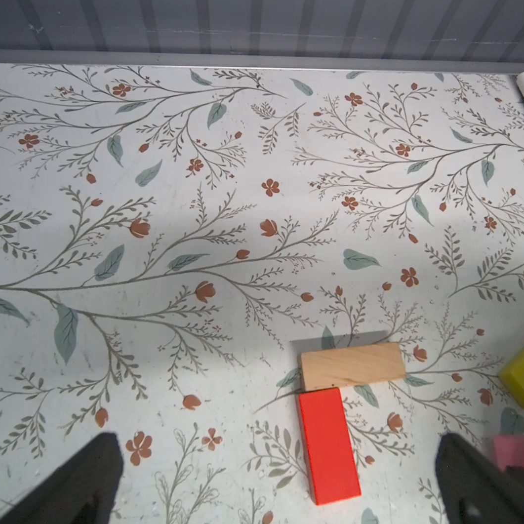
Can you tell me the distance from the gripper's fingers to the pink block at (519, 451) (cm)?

21 centimetres.

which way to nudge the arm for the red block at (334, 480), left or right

Right.

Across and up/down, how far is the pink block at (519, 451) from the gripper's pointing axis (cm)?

Right 16 centimetres, down 11 centimetres.

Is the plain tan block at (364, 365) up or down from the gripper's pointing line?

Down.

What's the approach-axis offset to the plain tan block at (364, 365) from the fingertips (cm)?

12 centimetres.

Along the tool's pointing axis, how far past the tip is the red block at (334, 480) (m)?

0.06 metres.

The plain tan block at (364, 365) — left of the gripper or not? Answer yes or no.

No.

